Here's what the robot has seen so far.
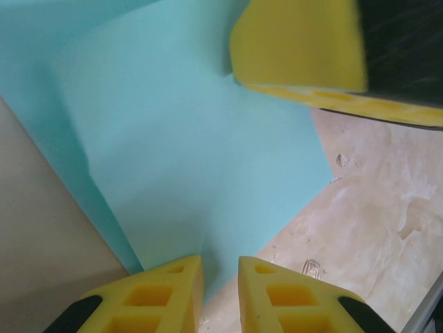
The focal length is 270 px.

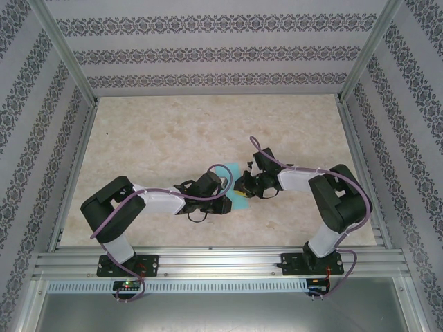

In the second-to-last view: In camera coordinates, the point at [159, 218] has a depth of 9 cm.
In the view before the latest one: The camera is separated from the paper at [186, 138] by 9 cm.
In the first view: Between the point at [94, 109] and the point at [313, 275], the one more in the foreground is the point at [94, 109].
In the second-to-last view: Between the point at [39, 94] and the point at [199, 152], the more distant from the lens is the point at [199, 152].
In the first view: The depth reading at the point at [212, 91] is 9 cm.
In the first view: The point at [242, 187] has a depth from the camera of 10 cm.
